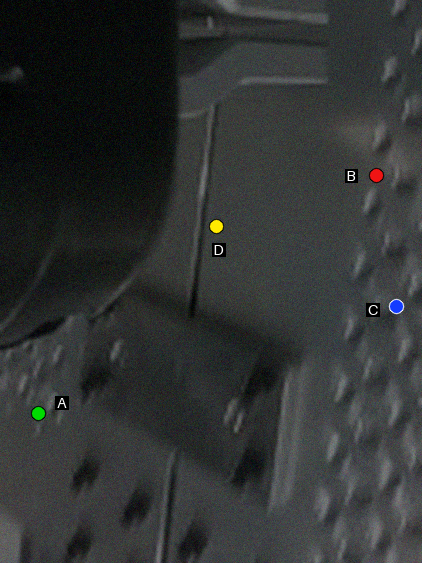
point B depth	30 centimetres.
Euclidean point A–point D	14 centimetres.
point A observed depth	44 centimetres.
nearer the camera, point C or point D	Point C.
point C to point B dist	4 centimetres.
